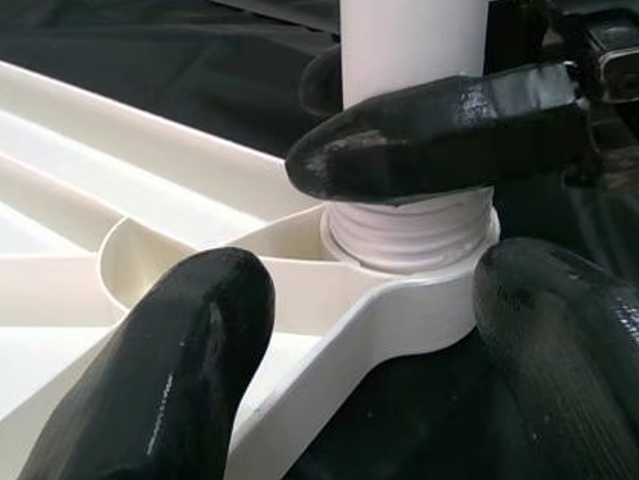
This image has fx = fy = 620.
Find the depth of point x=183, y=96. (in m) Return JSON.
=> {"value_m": 0.332}
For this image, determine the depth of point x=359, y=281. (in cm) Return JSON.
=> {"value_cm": 18.2}
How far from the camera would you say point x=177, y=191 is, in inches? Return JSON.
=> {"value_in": 9.8}
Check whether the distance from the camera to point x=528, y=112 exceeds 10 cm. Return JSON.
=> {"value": true}
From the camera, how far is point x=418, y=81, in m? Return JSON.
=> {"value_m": 0.151}
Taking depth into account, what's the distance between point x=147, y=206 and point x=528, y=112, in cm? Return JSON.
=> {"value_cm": 15.2}
